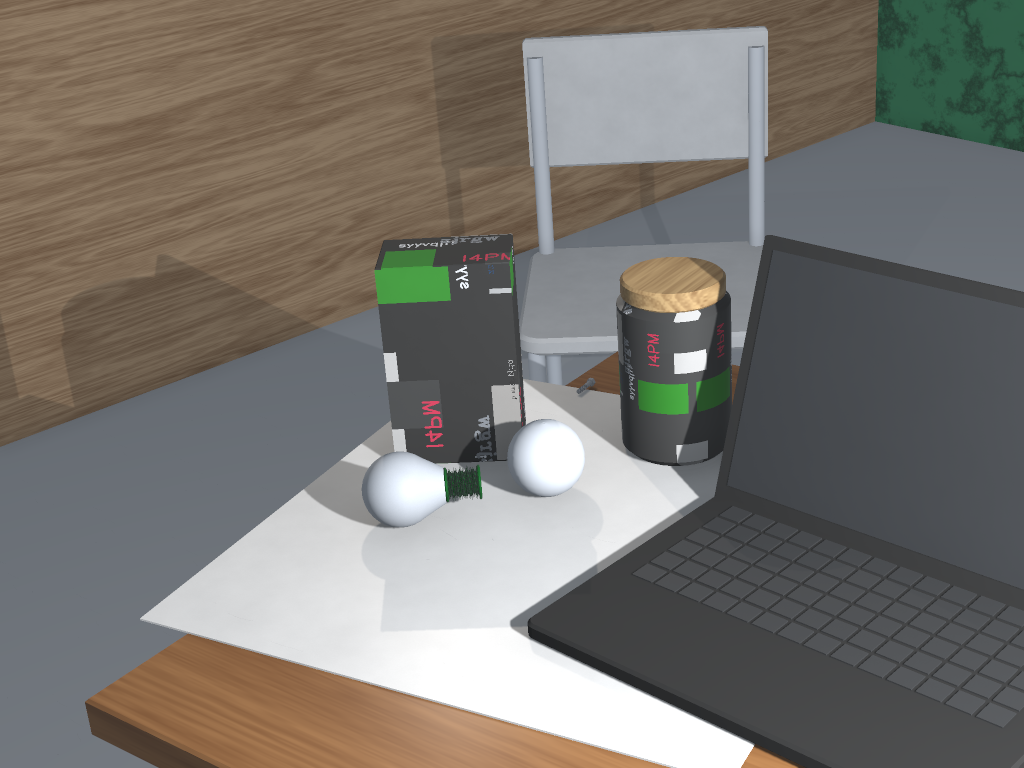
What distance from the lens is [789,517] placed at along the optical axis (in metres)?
1.11

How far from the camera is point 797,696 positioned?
934 millimetres

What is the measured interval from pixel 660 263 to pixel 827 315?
0.17 metres

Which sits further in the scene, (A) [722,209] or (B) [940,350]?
(A) [722,209]

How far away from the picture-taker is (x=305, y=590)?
1.10 m

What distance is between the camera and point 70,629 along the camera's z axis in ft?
9.11

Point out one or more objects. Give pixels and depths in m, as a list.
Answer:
- jar (674,360): 1.176 m
- laptop (843,531): 1.085 m

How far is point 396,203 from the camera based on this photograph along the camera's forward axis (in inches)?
155.74

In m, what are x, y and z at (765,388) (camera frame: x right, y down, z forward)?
(0.175, 0.003, 1.121)

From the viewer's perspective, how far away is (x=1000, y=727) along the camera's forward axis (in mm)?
896

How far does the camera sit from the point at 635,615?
1.02m

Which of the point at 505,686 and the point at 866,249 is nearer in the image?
the point at 505,686

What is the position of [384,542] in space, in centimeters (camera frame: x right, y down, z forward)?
(-9.0, 11.2, 114.7)

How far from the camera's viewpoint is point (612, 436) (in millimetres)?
1271

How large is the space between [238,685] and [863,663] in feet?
1.25

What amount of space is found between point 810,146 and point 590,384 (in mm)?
3756

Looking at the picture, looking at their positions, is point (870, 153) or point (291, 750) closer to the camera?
point (291, 750)

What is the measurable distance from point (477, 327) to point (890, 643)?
15.40 inches
